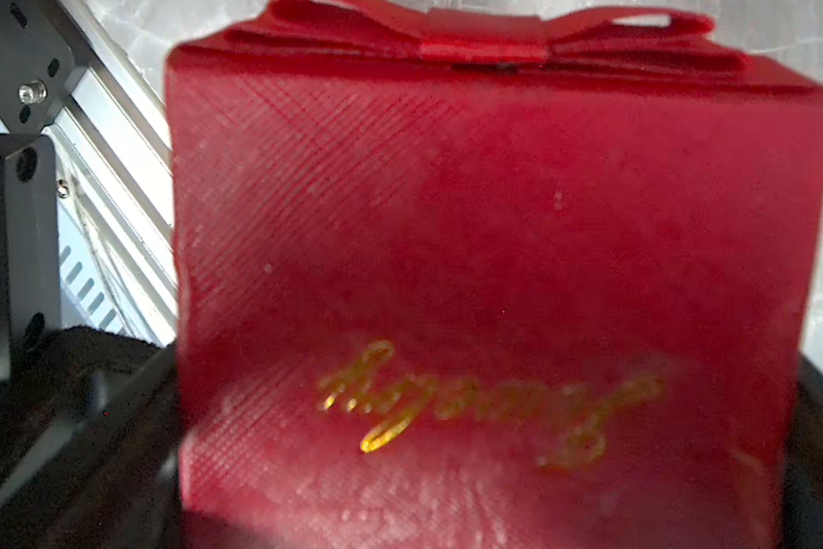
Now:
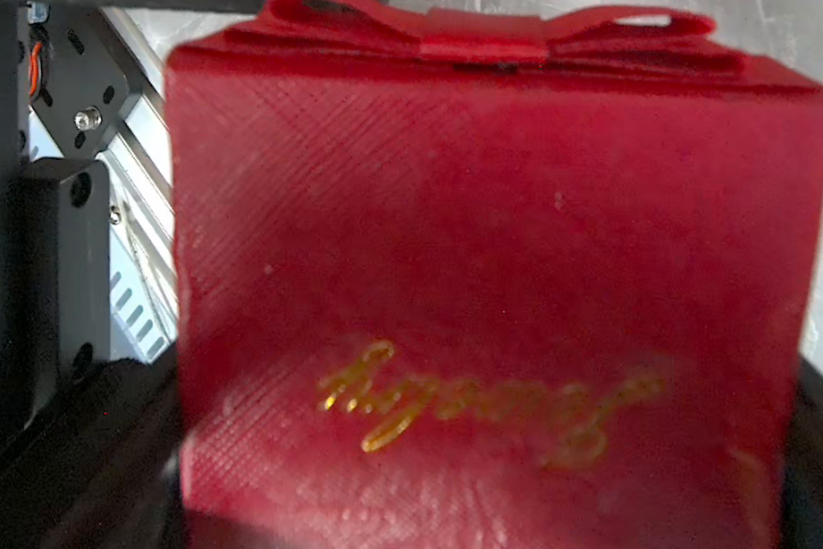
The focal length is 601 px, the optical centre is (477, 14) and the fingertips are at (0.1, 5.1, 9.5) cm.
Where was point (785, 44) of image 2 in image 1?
[710, 2]
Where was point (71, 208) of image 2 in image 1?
[18, 183]
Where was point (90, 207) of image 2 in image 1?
[37, 182]
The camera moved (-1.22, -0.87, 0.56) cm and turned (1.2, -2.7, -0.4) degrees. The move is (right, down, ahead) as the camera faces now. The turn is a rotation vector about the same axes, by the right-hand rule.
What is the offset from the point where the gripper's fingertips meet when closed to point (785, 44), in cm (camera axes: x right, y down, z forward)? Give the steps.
In image 1: (710, 2)
Lens distortion: small
With the camera's turn undone = (710, 2) rotated by (-1.2, 2.7, 0.4) degrees = (743, 16)
Shift in x = 743 − 785 = -42 px
Pixels from centre = 743 − 477 = 266 px
Depth = (focal length × move right − pixels from centre × move ahead) / shift = (601 × (-1.22) − 266 × 0.56) / (-42) = (-733.22 − 148.96) / (-42) = -882.18 / (-42) = 21.0 cm
Right of the camera = (x − centre x) × depth / focal length = (785 − 477) × 21.0 / 601 = 10.8 cm
Down from the camera = (y − centre y) × depth / focal length = (44 − 14) × 21.0 / 601 = 1.0 cm
Offset = (right, down, depth) − fingertips = (10.8, 1.0, 21.0) − (0.1, 5.1, 9.5) = (10.7, -4.1, 11.5) cm
Between the fingers? no
